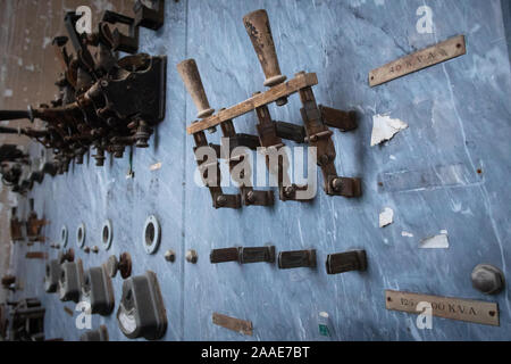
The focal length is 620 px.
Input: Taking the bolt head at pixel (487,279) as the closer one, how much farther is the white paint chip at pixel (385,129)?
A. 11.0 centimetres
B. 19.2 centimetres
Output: A
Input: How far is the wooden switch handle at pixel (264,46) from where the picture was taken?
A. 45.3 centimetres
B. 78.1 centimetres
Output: B
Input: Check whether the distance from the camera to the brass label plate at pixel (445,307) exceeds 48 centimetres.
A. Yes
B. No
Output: A
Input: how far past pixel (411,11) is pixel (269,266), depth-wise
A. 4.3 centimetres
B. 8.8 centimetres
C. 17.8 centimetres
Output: C
